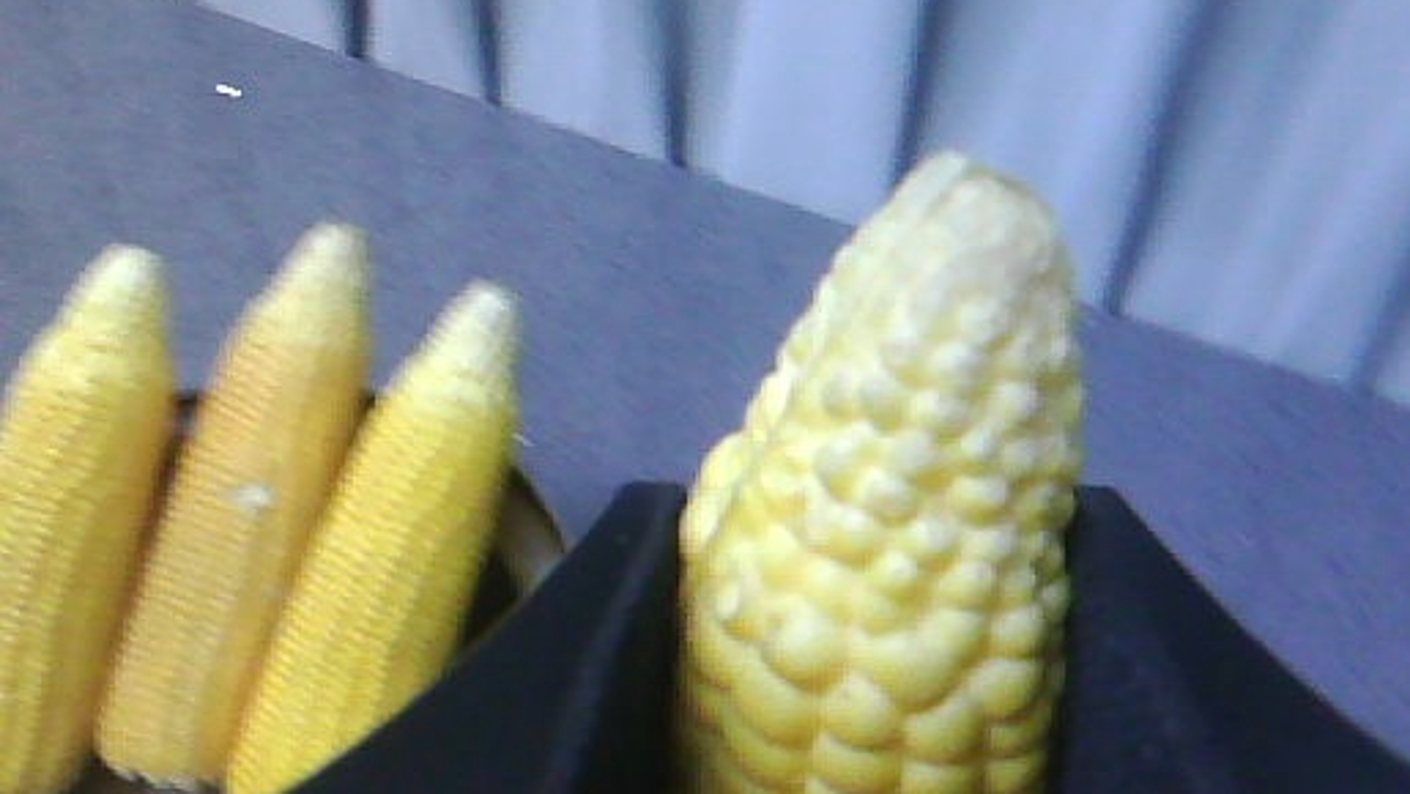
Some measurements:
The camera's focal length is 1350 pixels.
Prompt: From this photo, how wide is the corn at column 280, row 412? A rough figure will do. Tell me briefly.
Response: Somewhere near 4 cm.

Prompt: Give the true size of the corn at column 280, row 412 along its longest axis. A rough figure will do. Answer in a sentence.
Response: That's around 18 cm.

